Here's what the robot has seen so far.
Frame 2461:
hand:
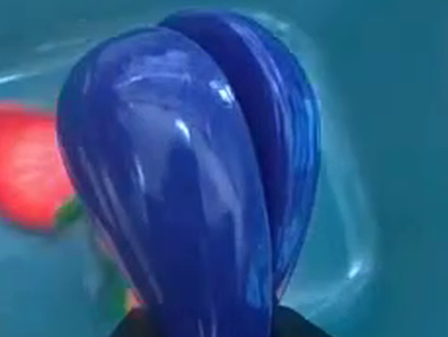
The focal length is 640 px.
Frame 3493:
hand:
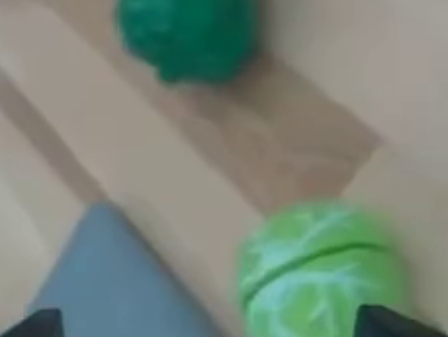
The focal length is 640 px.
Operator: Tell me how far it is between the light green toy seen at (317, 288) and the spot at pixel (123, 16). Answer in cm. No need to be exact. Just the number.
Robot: 11
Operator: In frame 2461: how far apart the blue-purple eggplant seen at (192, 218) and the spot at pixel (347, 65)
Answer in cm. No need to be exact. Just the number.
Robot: 21
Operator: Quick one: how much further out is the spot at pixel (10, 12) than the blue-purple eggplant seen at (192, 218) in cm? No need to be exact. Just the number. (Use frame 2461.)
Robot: 15
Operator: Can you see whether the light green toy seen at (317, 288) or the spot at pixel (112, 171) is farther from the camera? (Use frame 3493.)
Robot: spot at pixel (112, 171)
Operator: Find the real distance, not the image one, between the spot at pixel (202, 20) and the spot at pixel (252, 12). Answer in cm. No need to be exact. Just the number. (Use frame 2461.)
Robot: 19
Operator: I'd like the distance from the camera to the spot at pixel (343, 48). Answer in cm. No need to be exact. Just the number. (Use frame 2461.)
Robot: 28
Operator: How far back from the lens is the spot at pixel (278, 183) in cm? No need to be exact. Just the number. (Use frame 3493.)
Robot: 23
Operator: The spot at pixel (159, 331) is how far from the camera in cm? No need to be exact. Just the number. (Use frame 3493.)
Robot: 23
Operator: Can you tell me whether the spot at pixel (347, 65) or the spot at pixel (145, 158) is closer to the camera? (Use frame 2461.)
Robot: spot at pixel (145, 158)
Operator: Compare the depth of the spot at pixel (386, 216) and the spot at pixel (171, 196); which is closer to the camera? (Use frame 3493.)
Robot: spot at pixel (386, 216)
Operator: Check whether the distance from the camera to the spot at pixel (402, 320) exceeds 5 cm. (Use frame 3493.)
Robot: yes
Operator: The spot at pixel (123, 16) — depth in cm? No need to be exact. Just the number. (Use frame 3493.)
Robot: 22
